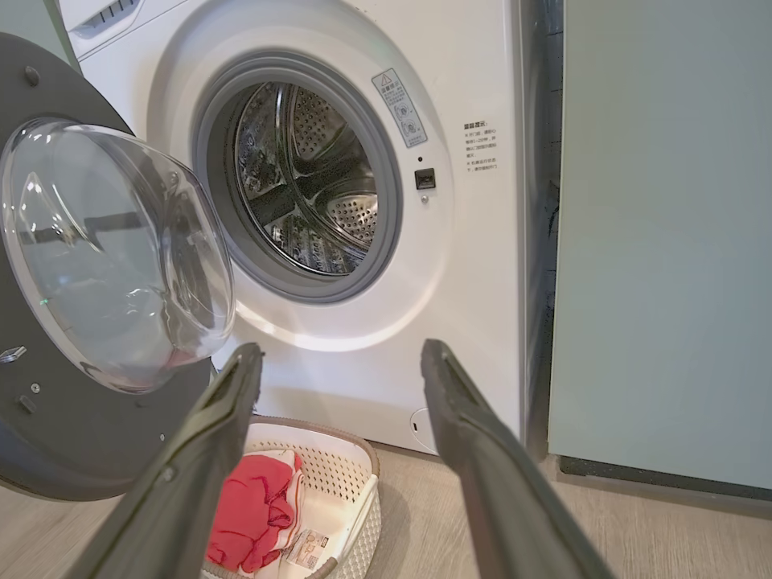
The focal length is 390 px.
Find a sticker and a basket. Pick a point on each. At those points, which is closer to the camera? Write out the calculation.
Sticker: at (387, 81), depth ≈ 40.7 cm
Basket: at (340, 459), depth ≈ 59.6 cm
Comparison: 40.7 < 59.6
Answer: sticker
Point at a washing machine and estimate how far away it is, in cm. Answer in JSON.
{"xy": [347, 115], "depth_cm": 44.1}
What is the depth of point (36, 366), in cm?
28.6
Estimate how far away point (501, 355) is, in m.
0.499
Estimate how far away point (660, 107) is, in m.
0.316
